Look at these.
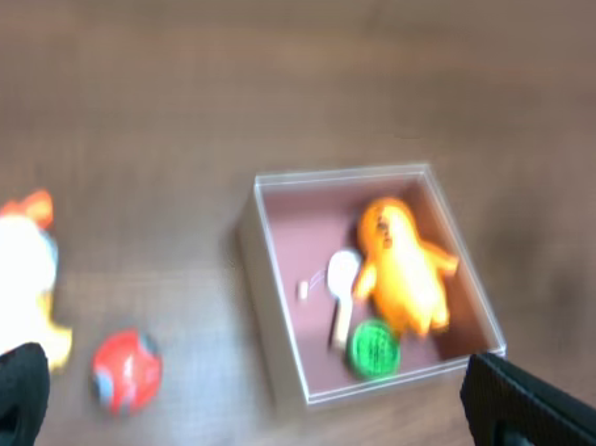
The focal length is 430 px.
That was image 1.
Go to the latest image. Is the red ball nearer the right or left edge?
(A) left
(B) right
(A)
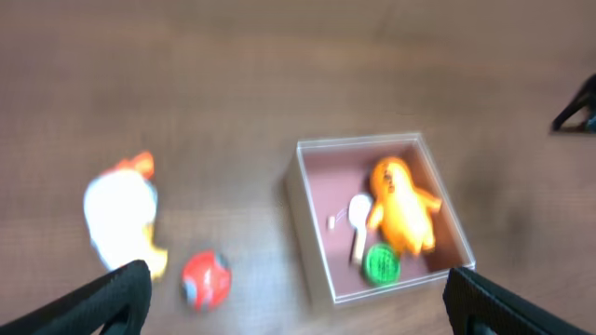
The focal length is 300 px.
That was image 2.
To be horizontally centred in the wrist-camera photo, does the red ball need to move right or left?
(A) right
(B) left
(A)
